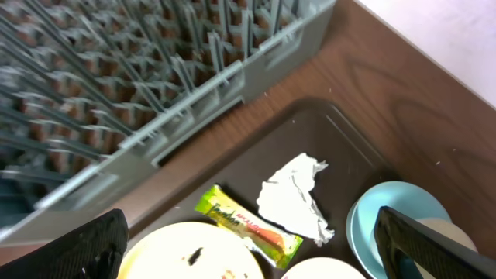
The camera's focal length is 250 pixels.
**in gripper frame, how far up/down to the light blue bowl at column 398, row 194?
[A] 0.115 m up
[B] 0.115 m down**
[B]

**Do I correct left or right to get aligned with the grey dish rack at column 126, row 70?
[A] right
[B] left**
[B]

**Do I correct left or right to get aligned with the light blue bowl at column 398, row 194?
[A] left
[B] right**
[B]

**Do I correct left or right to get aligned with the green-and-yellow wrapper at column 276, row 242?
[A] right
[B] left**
[A]

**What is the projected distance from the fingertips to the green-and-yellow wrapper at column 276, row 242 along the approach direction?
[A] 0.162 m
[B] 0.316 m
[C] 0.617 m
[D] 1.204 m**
[A]

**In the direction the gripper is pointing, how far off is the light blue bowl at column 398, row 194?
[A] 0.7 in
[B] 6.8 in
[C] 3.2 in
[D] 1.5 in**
[B]

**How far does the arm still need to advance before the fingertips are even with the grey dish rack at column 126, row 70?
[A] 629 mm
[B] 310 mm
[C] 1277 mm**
[B]

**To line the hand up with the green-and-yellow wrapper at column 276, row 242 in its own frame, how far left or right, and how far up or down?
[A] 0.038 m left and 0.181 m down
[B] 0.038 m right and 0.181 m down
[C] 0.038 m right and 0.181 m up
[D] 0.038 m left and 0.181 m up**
[B]

